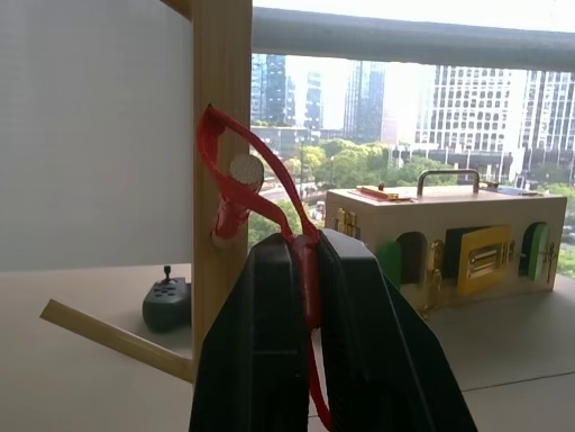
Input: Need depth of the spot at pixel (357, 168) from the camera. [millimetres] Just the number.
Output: 956
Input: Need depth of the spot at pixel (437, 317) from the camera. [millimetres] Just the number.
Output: 505
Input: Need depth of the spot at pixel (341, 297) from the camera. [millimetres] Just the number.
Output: 71
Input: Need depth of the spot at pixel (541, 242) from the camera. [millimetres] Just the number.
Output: 582
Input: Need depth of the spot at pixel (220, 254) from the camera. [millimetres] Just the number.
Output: 160
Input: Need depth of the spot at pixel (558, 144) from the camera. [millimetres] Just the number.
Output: 1078
